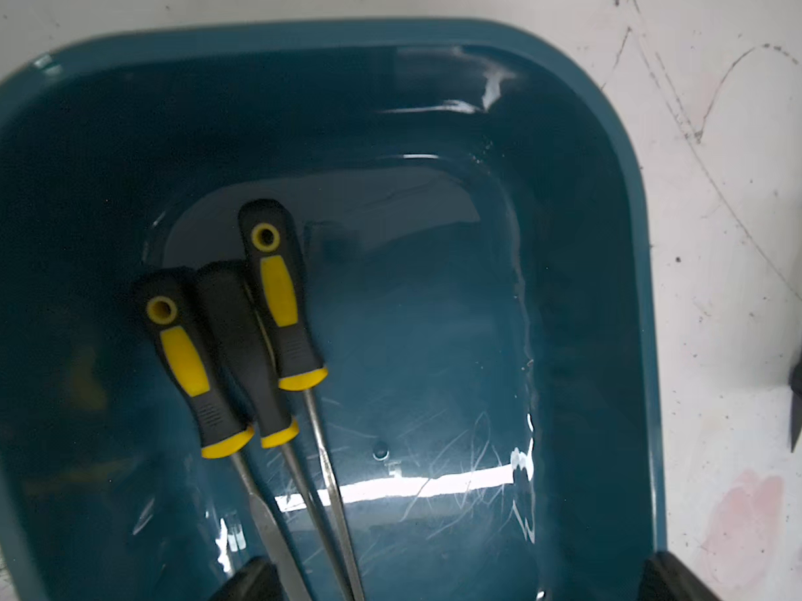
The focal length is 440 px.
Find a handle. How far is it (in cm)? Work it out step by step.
Position in the image: (160, 292)
Edge pixels: (156, 272), (228, 455)
Apparent span = √((228 - 156)² + (455 - 272)²) = 197 px
True span ≈ 6.1 cm
Depth = focal length × true span / apparent span = 440 × 6.1 / 197 = 13.6 cm
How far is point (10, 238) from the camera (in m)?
0.100
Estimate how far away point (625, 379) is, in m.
0.140
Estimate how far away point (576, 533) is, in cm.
18.6
